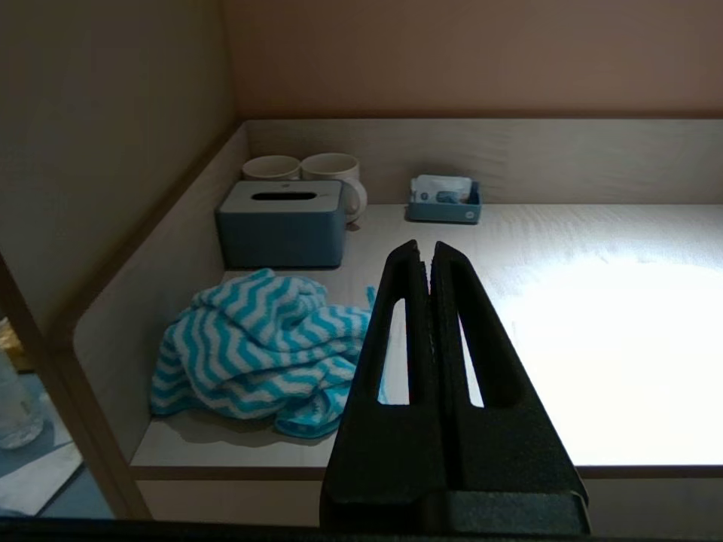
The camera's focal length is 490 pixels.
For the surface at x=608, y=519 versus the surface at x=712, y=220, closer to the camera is the surface at x=608, y=519.
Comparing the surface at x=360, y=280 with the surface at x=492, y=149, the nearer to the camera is the surface at x=360, y=280.
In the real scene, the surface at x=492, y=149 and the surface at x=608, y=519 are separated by fifty-six centimetres, point to point.
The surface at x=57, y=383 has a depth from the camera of thirty-seven centimetres.
